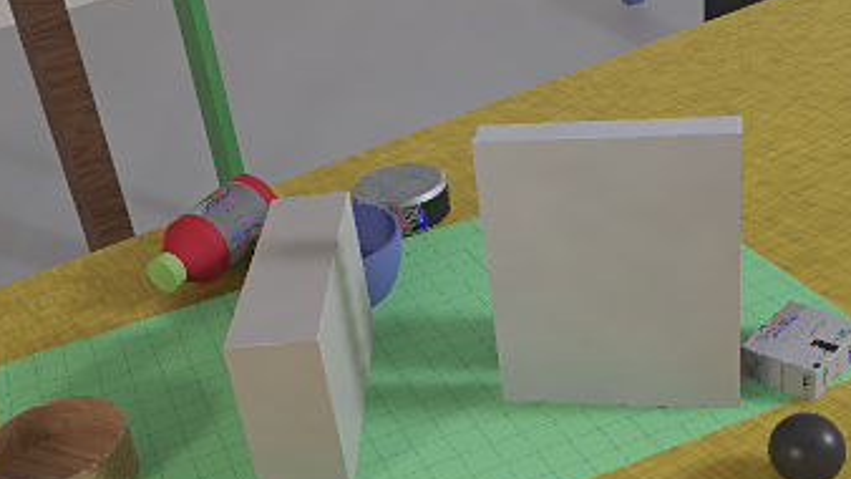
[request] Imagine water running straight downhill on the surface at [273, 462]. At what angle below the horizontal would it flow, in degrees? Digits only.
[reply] 90
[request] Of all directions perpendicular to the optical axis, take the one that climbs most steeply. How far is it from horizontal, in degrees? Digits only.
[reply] 62
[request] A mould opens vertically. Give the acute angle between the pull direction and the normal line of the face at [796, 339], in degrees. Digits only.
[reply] 0
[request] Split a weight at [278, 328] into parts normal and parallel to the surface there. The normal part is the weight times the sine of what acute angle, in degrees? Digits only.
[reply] 89
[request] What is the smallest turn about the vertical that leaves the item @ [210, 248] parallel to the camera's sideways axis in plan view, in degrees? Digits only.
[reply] 61
